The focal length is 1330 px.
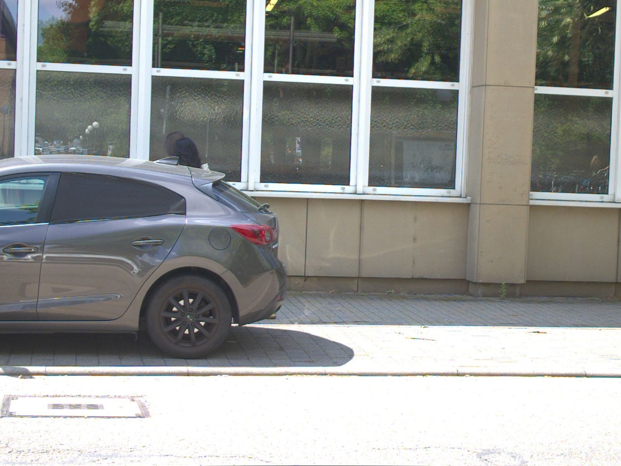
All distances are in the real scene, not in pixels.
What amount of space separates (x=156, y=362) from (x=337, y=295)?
417 cm

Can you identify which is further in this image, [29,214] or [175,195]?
[29,214]

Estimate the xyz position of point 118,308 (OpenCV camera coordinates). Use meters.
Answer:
(-1.42, 0.55, 9.83)

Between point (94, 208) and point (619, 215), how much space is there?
22.6 feet

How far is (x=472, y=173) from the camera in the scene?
14440 mm

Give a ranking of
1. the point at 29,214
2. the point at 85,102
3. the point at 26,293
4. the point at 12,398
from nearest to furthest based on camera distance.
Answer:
1. the point at 12,398
2. the point at 26,293
3. the point at 29,214
4. the point at 85,102

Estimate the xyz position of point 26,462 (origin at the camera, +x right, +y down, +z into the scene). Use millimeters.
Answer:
(-1426, 1143, 6669)

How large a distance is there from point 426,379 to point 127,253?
7.77 ft

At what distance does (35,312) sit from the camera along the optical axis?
9678 mm

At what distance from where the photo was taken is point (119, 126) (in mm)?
13838

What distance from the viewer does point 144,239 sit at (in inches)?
387

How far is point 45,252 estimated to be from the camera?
9692 millimetres

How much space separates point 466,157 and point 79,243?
272 inches

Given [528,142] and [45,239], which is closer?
[45,239]

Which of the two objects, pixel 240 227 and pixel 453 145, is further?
pixel 453 145

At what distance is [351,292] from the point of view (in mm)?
14205

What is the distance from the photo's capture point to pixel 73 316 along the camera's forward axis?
974 cm

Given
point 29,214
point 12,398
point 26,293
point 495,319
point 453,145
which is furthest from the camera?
point 453,145

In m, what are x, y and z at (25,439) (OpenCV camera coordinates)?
(-1.55, 1.11, 7.20)

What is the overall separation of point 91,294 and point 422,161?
657 cm

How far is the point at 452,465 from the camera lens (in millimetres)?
6960

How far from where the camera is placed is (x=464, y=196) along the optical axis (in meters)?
14.5

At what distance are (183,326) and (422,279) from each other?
485 cm
